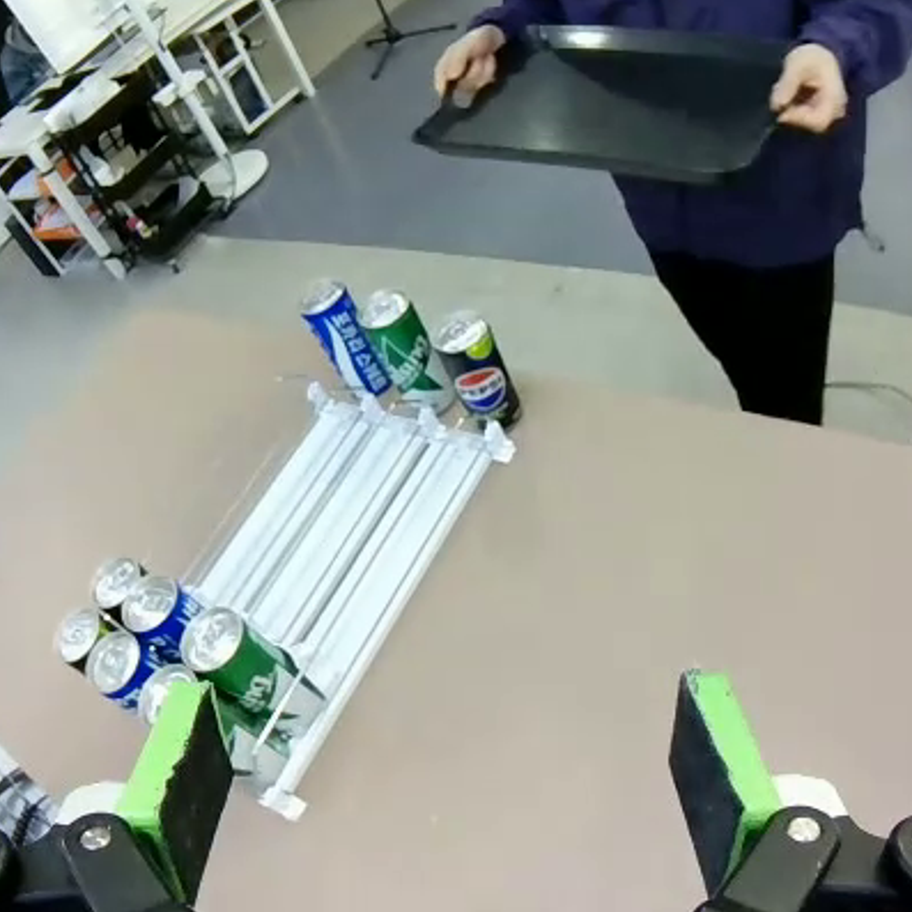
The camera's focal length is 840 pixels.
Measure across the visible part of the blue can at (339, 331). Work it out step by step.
True span ≈ 13.1 cm
Edges: (315, 283), (371, 394)
Apparent span = √((371 - 315)² + (394 - 283)²) = 124 px
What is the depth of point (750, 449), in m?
0.68
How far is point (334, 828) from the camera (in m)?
0.58
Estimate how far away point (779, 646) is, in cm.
56.4
